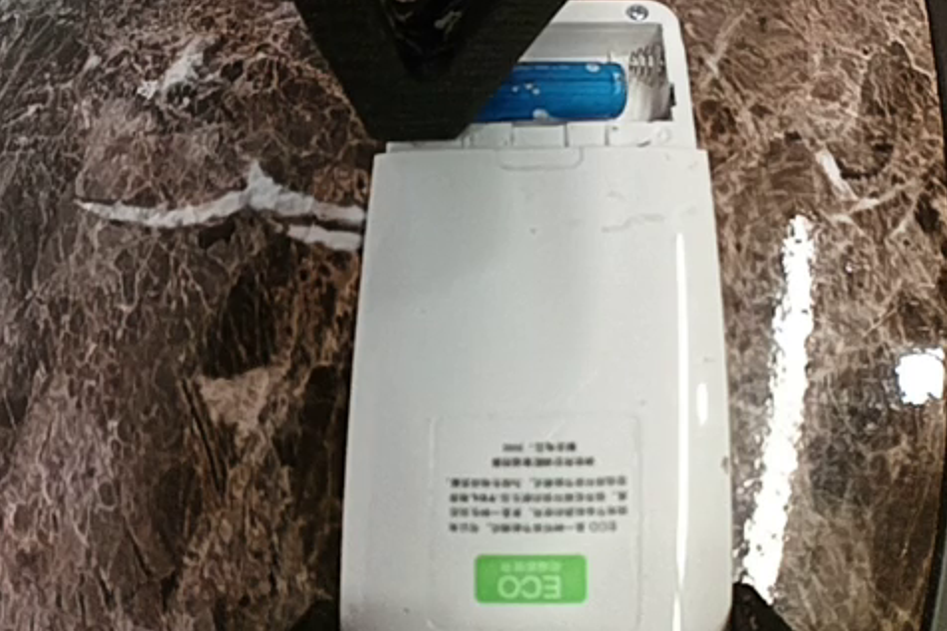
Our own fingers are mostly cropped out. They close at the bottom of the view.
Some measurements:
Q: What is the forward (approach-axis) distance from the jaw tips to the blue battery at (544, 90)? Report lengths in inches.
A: 2.0 inches along the approach axis.
